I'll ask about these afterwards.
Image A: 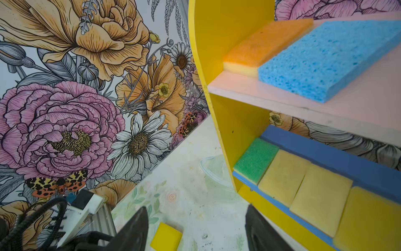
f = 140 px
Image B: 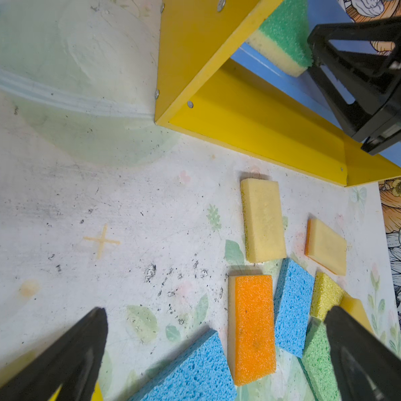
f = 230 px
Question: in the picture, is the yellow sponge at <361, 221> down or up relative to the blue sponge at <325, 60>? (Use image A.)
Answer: down

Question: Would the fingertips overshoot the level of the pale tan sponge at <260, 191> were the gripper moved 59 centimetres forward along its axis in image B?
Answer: yes

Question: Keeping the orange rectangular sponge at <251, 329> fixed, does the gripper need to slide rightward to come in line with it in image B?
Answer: yes

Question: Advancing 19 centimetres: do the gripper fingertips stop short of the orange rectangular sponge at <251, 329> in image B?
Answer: no

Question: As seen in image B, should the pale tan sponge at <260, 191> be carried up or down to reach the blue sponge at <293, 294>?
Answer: down

